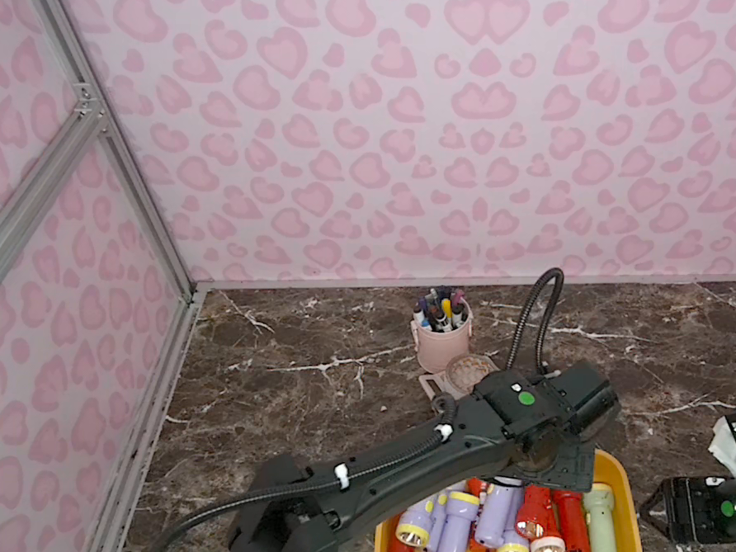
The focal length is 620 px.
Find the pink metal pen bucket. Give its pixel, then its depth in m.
(439, 353), 1.037 m
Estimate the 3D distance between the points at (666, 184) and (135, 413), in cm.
103.3
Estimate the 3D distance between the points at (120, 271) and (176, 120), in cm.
27.6
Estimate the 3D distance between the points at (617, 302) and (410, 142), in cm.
49.7
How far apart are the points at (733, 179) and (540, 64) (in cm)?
41.6
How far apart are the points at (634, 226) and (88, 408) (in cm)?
99.2
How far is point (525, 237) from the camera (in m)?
1.19
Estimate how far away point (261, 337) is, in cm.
115.1
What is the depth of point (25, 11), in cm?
82.2
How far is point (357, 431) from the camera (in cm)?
102.2
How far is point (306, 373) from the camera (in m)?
1.10
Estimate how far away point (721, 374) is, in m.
1.09
